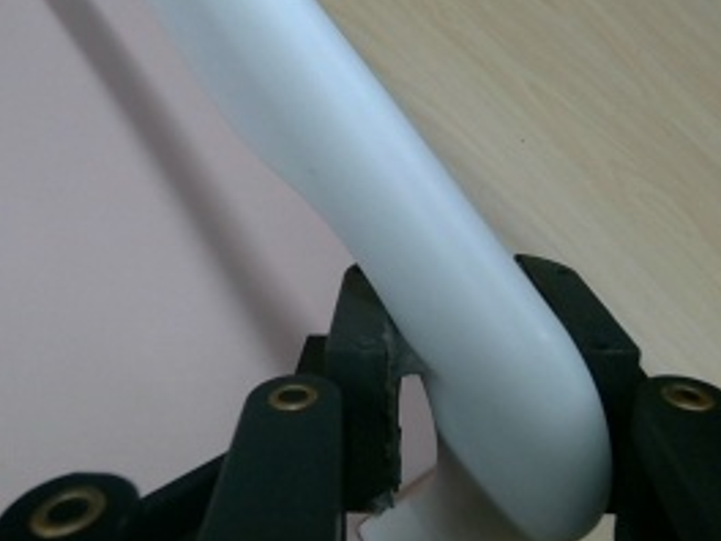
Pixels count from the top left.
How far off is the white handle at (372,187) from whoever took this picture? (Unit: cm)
~8.0 centimeters
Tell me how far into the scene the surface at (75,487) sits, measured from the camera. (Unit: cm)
~6.3 centimeters
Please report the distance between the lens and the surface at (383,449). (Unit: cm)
~8.0 centimeters
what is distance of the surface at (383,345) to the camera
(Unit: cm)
~7.9 centimeters
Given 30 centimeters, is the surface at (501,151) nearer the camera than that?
Nope
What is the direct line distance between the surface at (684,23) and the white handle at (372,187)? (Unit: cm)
~39.4 centimeters
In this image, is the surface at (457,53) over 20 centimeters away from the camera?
Yep
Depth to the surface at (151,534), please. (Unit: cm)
~6.4 centimeters
